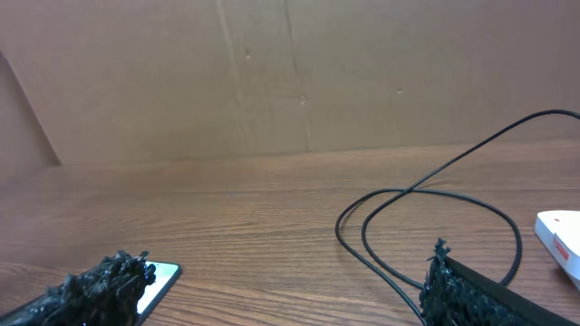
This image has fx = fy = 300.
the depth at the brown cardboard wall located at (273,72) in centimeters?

61.0 cm

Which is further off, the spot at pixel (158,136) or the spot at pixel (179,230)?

the spot at pixel (158,136)

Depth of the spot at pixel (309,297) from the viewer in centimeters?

31.0 cm

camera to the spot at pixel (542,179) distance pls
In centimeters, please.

41.7 cm

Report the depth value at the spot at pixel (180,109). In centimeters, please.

71.0 cm

